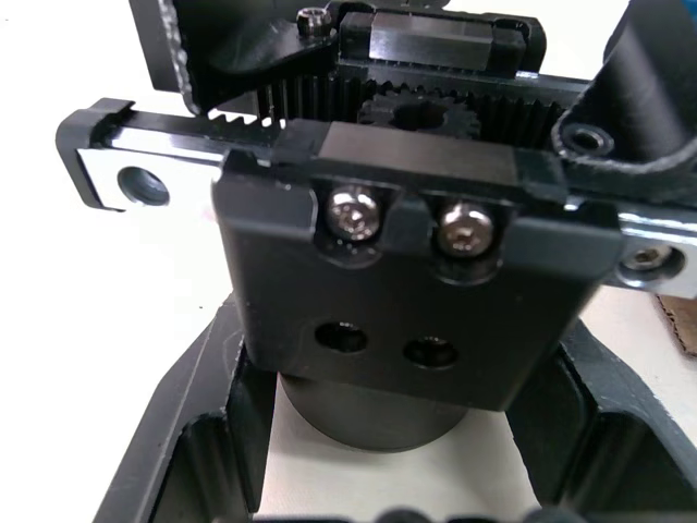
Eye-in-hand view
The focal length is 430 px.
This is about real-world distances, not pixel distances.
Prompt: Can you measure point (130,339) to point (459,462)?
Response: roughly 8.3cm

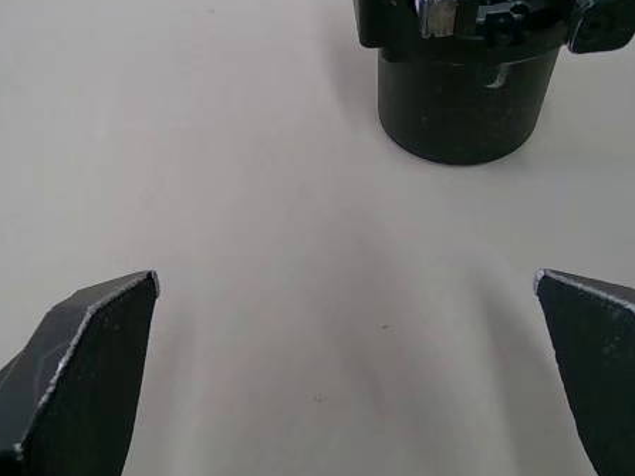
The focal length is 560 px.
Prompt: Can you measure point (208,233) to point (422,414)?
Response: roughly 7.7cm

